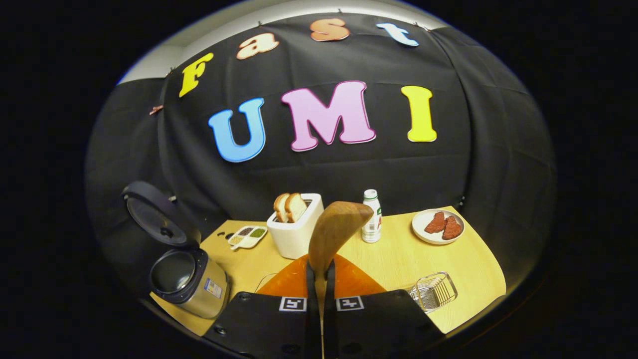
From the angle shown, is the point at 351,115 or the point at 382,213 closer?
the point at 351,115

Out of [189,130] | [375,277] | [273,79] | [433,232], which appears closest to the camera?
[375,277]

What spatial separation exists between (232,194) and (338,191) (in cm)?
57.0

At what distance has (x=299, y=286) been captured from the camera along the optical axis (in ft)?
0.26

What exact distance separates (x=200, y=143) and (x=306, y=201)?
717mm

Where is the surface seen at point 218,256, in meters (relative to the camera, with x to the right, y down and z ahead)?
(-0.409, 0.333, 0.481)

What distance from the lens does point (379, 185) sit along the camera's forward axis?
0.70m

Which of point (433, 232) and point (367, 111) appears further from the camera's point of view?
point (367, 111)

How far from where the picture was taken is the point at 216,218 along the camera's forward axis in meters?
0.81

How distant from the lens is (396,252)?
41.1 cm

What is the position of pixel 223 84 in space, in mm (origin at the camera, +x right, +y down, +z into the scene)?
(-528, -611, 584)

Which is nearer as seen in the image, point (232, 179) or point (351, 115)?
point (351, 115)

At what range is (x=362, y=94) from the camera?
1.883 ft

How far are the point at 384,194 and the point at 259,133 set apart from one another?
665 millimetres

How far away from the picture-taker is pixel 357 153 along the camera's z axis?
2.184 ft

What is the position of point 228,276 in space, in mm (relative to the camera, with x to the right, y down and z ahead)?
(-302, 351, 376)

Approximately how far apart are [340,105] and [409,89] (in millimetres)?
361

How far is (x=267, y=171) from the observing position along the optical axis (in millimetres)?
736

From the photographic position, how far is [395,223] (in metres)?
0.56

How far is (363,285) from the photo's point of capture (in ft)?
0.25

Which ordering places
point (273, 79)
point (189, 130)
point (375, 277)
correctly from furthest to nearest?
1. point (189, 130)
2. point (273, 79)
3. point (375, 277)

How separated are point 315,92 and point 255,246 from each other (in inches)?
29.80

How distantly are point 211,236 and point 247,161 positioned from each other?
475 mm
